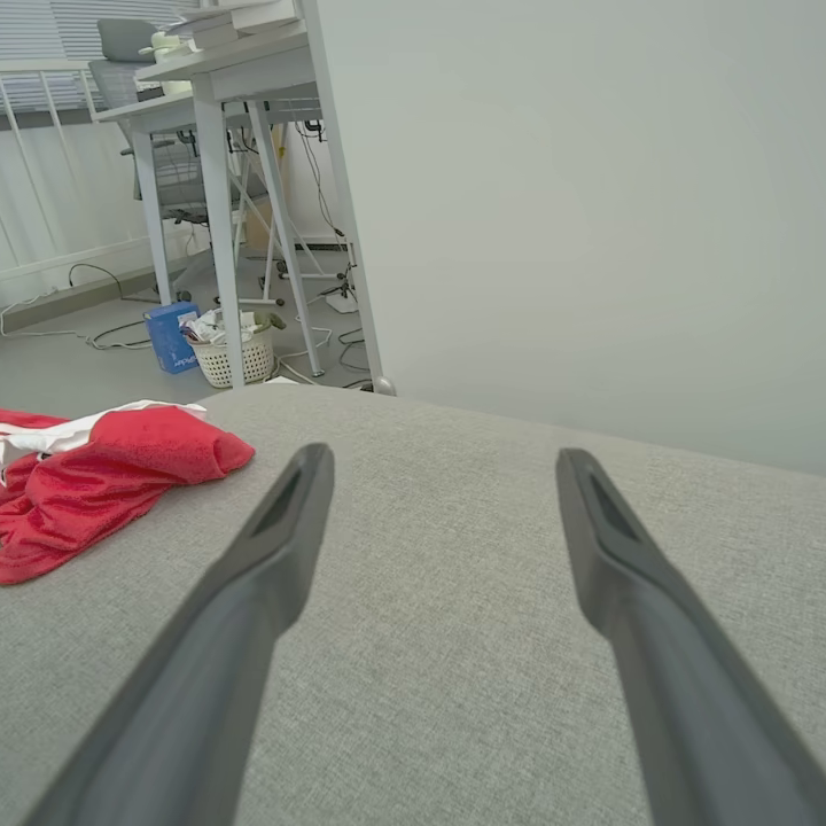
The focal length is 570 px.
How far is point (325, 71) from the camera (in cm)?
71.4
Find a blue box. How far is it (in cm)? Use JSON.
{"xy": [168, 317], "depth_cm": 172.4}
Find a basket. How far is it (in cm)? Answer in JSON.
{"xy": [259, 345], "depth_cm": 160.3}
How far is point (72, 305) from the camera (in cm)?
276.6
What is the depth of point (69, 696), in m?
0.276
